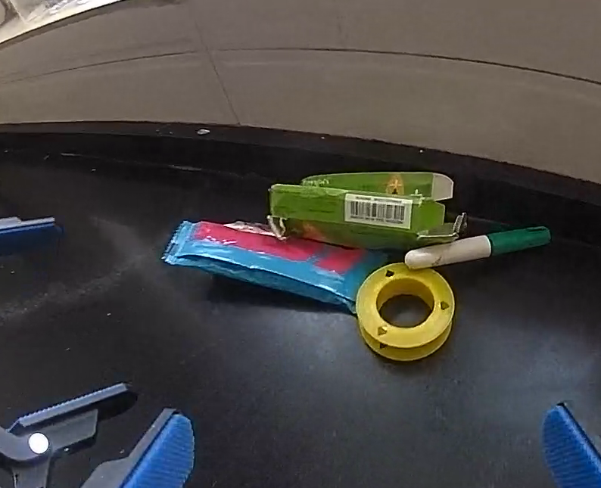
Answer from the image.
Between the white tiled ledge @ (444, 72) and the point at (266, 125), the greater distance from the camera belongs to the point at (266, 125).
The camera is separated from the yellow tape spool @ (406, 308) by 0.27 m.
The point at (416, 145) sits 0.30 m from the camera.
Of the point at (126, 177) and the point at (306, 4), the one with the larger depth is the point at (126, 177).
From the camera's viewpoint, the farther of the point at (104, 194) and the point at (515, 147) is the point at (104, 194).
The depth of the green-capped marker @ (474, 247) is 0.26 m.
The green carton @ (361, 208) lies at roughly 0.27 m from the camera.
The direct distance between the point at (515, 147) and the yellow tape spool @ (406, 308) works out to 0.12 m.
